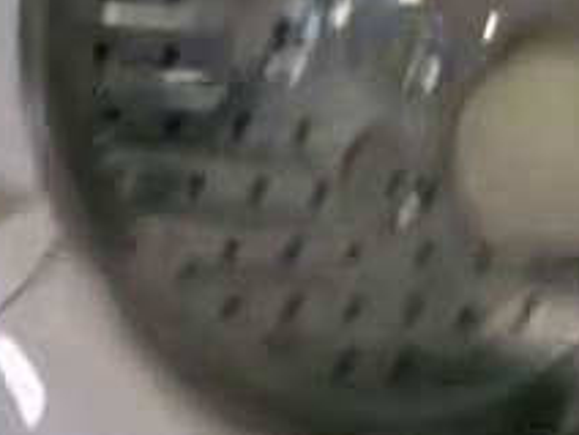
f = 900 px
Q1. How far from the surface at <15, 422> is the surface at <94, 425> (cm)?
A1. 4

Q2. Let me check the distance from the surface at <129, 433> to the surface at <64, 351>. (in cm)
A2. 6

Q3. how far away is the surface at <15, 422> from the camera in this shot
(in cm)
A3. 47

Q4. How far do you reckon the surface at <39, 398> is from the surface at <66, 313> (cm)?
A4. 5

Q5. From the camera, how far is the surface at <39, 398> (cm)?
A5. 48

Q6. is the camera less than 30 centimeters away from the surface at <129, 433>
Write 1 for yes and 0 for no.
A6. 0

